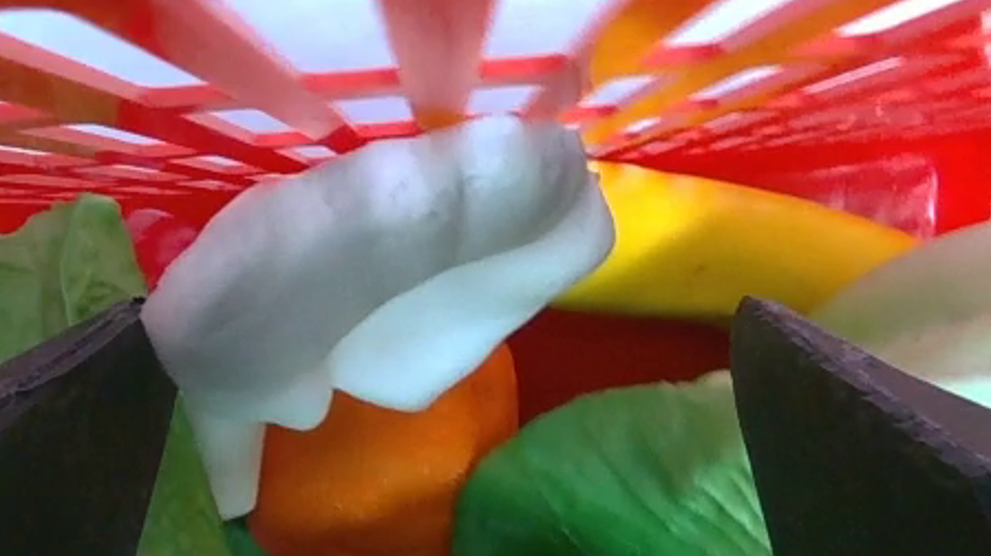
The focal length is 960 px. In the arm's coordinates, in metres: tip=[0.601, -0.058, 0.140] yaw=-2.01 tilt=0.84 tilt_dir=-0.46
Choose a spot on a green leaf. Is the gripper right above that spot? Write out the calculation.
Green leaf: pixel (608, 504)
Spot straight below the gripper: (452, 322)
Gap right in the image ≈ 0.027 m
Gap up in the image ≈ -0.032 m
Image right, in the arm's axes = (cos(yaw), sin(yaw)) = (cos(-2.01), sin(-2.01)) = (-0.425, -0.905)
Image up, in the arm's axes = (-sin(yaw), cos(yaw)) = (0.905, -0.425)
Move = gap right × image right + gap up × image up = 0.027 × (-0.425, -0.905) + (-0.032) × (0.905, -0.425) = (-0.040, -0.011) m
Target = tip + move = (0.601, -0.058) + (-0.040, -0.011) = (0.561, -0.069) m
Length of the move = √((-0.040)² + (-0.011)²) = 0.041 m
Lined up (within 0.02 m)? 0.041 ≥ 0.02, so no
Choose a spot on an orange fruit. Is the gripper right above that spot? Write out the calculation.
Orange fruit: pixel (360, 477)
Spot straight below the gripper: (452, 322)
Gap right in the image ≈ -0.016 m
Gap up in the image ≈ -0.033 m
Image right, in the arm's axes = (cos(yaw), sin(yaw)) = (cos(-2.01), sin(-2.01)) = (-0.425, -0.905)
Image up, in the arm's axes = (-sin(yaw), cos(yaw)) = (0.905, -0.425)
Move = gap right × image right + gap up × image up = -0.016 × (-0.425, -0.905) + (-0.033) × (0.905, -0.425) = (-0.023, 0.029) m
Target = tip + move = (0.601, -0.058) + (-0.023, 0.029) = (0.578, -0.029) m
Length of the move = √((-0.023)² + 0.029²) = 0.037 m
Lined up (within 0.02 m)? 0.037 ≥ 0.02, so no
